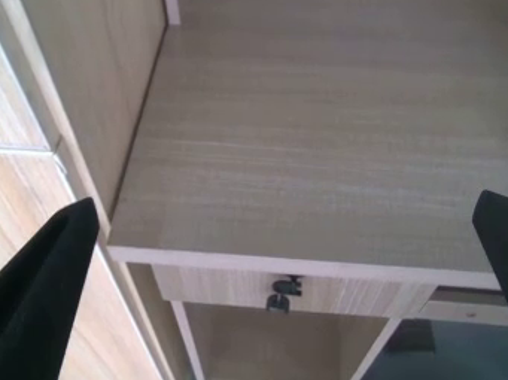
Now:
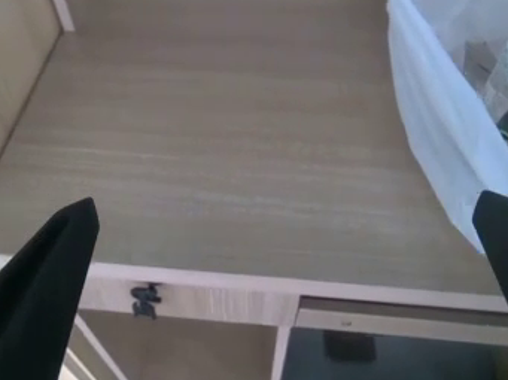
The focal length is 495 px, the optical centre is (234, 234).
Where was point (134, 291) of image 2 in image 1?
[277, 284]
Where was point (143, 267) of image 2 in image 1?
[297, 260]
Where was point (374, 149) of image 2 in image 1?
[503, 141]
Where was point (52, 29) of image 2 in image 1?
[160, 23]
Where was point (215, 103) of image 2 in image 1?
[335, 96]
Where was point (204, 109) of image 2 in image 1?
[326, 102]
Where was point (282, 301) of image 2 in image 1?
[415, 292]
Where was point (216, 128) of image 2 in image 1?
[342, 121]
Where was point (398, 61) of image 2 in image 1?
out of view
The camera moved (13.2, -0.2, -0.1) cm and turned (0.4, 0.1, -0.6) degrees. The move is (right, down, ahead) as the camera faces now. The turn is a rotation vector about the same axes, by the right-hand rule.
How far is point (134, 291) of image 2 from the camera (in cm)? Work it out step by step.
In image 1: (277, 284)
Lens distortion: small
With the camera's turn undone = (277, 284) rotated by (-0.4, -0.1, 0.6) degrees = (276, 288)
Disparity in x = 276 - 134 = 142 px
Pixels from centre = 276 - 234 = 42 px
Depth = (focal length * move right - pixels from centre * move ahead) / disparity = (495 * 13.2 - 42 * (-0.1)) / 142 = (6534 - (-4.2)) / 142 = 6538.2 / 142 = 46.0 cm
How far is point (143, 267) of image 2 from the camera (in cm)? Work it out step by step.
In image 1: (297, 260)
Lens distortion: small
With the camera's turn undone = (297, 260) rotated by (-0.4, -0.1, 0.6) degrees = (296, 264)
Disparity in x = 296 - 143 = 153 px
Pixels from centre = 296 - 234 = 62 px
Depth = (focal length * move right - pixels from centre * move ahead) / disparity = (495 * 13.2 - 62 * (-0.1)) / 153 = (6534 - (-6.2)) / 153 = 6540.2 / 153 = 42.7 cm
